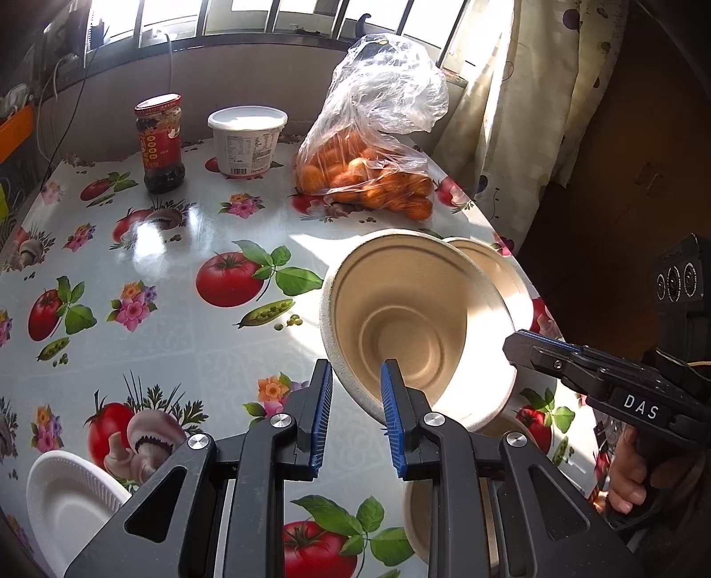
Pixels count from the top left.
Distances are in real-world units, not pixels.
line length the point at (150,397) to the point at (577,321): 113.2 centimeters
pixel of the tomato-print table: (178,276)
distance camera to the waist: can't see any waist
red-lidded jar position in the image: (160,142)
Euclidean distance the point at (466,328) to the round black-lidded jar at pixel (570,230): no round black-lidded jar in view
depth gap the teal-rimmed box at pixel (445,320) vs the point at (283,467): not visible
